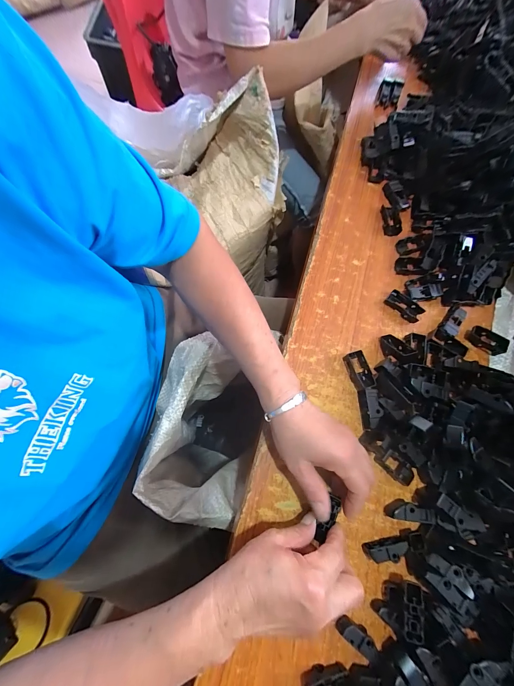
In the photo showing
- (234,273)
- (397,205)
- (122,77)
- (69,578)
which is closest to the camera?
(234,273)

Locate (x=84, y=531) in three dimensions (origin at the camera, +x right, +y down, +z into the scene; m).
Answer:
(-0.226, 0.247, 0.334)

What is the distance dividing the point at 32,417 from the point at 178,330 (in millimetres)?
233

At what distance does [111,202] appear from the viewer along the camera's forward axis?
0.622 ft

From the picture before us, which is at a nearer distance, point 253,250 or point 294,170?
point 253,250

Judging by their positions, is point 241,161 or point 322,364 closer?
point 322,364

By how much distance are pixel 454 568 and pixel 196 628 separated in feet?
0.902

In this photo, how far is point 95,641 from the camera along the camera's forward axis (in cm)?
20.4

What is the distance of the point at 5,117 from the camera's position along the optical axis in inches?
5.11

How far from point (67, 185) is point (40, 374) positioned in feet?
0.478

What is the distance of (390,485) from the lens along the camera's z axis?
32.7cm

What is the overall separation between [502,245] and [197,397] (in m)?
0.528

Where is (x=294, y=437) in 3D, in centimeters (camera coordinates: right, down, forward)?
(3.7, 9.7, 26.7)

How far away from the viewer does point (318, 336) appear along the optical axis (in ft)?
1.231

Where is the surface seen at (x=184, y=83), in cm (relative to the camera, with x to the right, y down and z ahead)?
(-16.2, -57.5, 59.8)

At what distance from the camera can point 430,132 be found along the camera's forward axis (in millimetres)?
474

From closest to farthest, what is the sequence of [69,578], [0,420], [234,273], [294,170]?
[0,420], [234,273], [69,578], [294,170]

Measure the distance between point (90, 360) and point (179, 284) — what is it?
0.120 metres

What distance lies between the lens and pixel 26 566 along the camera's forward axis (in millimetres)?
332

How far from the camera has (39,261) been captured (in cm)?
17.5

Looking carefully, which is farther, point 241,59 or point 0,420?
point 241,59

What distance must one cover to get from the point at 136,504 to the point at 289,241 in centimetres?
80.1

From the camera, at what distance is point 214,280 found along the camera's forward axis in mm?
287
